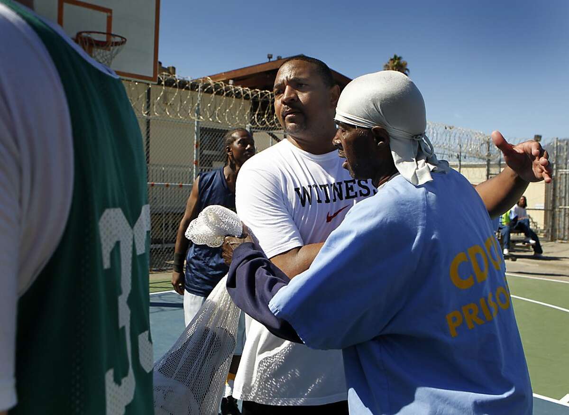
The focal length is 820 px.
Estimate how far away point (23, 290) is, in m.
1.921
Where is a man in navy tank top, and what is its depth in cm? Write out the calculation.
Pixel: (206, 255)
Endpoints: (222, 410), (226, 133)
Apparent size = sqrt((226 - 222)**2 + (410 - 133)**2) = 277 px
Physical size ~ 148.3 cm
Distance = focal length * physical size / apparent size = 820 * 148.3 / 277 = 439.0 cm
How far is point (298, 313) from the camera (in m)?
2.376
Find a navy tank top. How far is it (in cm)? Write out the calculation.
Pixel: (204, 255)
Endpoints: (200, 296), (218, 168)
Apparent size = sqrt((218 - 200)**2 + (296 - 168)**2) = 129 px
Physical size ~ 65.8 cm
Distance = focal length * physical size / apparent size = 820 * 65.8 / 129 = 418.3 cm
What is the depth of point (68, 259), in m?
1.937
